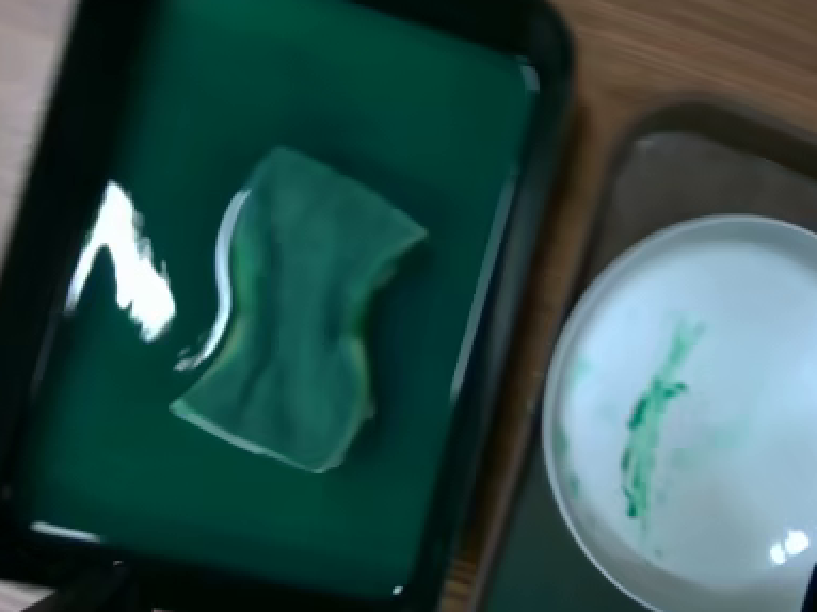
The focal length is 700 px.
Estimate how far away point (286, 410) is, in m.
0.271
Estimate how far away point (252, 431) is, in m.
0.269
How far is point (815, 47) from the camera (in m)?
0.343
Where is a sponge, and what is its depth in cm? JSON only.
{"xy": [321, 237], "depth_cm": 27.1}
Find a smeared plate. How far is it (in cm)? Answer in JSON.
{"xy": [734, 416], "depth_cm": 32.9}
